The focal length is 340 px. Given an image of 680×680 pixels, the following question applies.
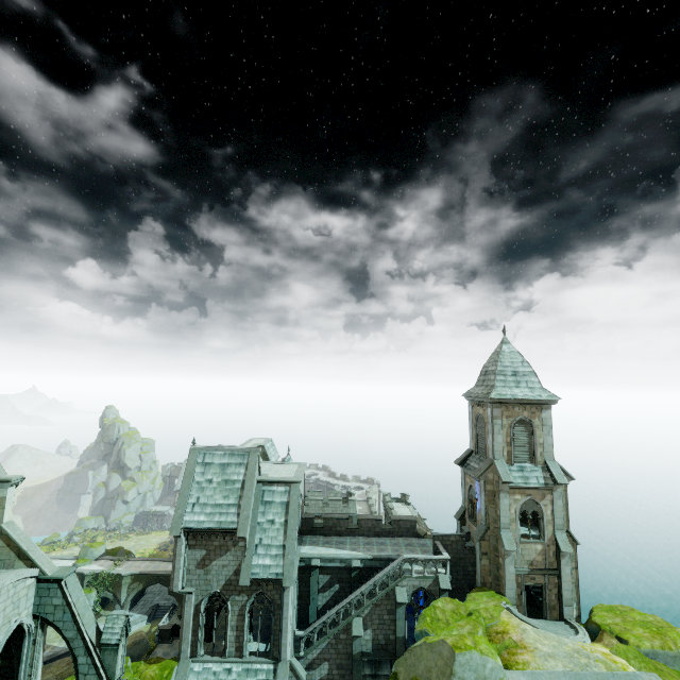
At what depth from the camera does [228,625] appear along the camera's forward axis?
24.1m

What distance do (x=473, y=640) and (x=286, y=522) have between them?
15.2 m

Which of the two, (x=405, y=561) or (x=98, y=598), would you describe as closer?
(x=405, y=561)

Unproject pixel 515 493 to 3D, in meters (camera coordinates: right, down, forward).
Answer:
(13.50, 11.79, 26.11)

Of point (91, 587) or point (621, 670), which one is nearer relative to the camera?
point (621, 670)

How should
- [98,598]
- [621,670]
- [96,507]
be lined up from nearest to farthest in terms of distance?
[621,670]
[98,598]
[96,507]

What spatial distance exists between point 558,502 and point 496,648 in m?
11.9

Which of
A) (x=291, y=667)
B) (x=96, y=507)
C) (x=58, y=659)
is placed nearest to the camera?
(x=291, y=667)

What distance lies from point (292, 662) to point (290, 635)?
67.3 inches

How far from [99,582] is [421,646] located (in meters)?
51.9

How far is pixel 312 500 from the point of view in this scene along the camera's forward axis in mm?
48875

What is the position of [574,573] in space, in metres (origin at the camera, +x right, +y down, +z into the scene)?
(17.97, 17.89, 26.08)

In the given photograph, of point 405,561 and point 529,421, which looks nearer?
point 405,561

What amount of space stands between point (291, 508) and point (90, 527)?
7099cm

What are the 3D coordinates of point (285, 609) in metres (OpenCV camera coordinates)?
(-3.88, 19.07, 24.08)

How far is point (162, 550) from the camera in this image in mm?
65500

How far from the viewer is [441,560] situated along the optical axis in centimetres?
2556

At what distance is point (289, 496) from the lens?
27219mm

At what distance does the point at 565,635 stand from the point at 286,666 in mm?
18272

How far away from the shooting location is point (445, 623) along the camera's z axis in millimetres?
21156

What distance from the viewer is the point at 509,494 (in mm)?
26078

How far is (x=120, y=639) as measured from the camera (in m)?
19.3

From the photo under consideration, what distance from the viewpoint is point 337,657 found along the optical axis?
2462 cm
